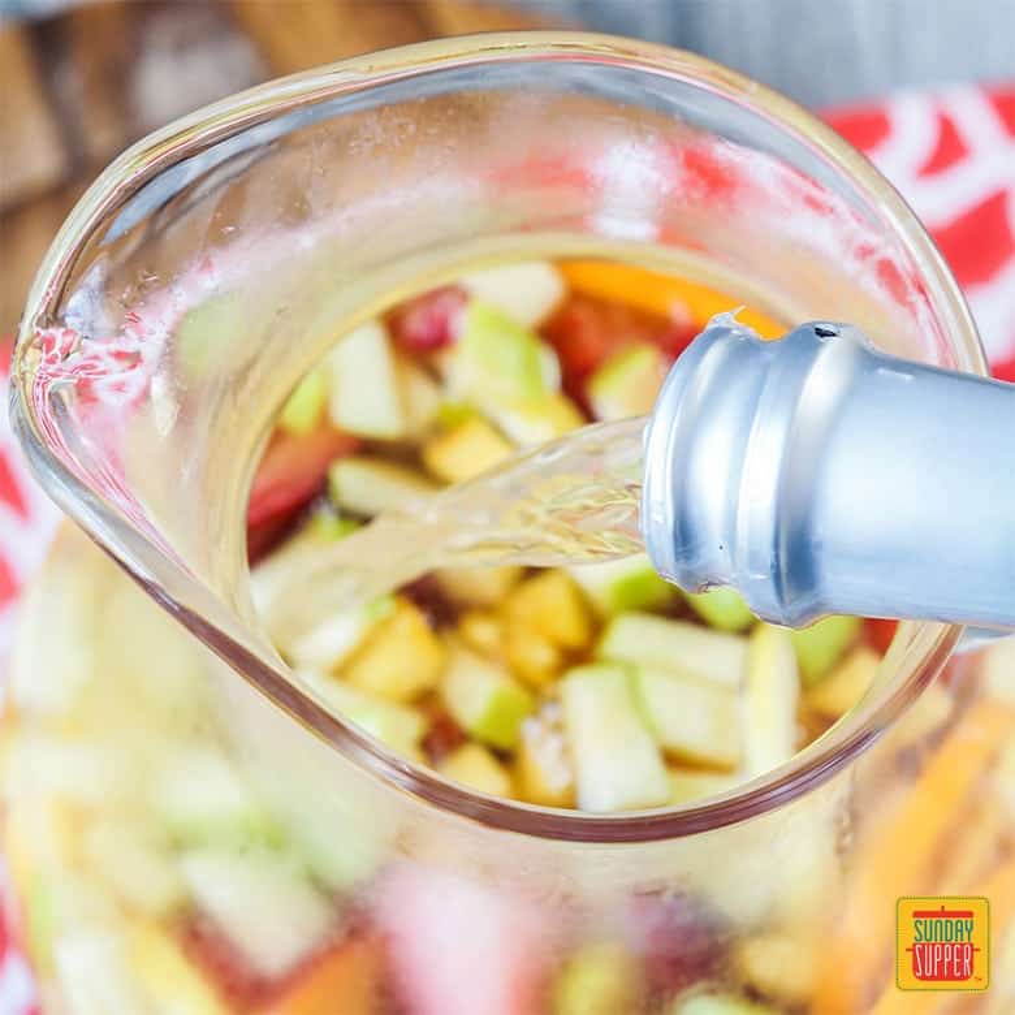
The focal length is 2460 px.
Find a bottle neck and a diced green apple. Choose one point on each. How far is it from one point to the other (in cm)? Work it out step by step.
Bottle neck: at (832, 479), depth: about 23.7 cm
Diced green apple: at (259, 906), depth: about 31.3 cm
Difference across the image: about 8.3 cm
Depth difference = 31.3 - 23.7 = 7.6 cm
Distance = sqrt(difference across the image^2 + depth difference^2) = sqrt(8.3^2 + 7.6^2) = 11.3 cm
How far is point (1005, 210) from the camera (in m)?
0.415
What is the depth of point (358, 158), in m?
0.326
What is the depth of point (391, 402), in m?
0.354
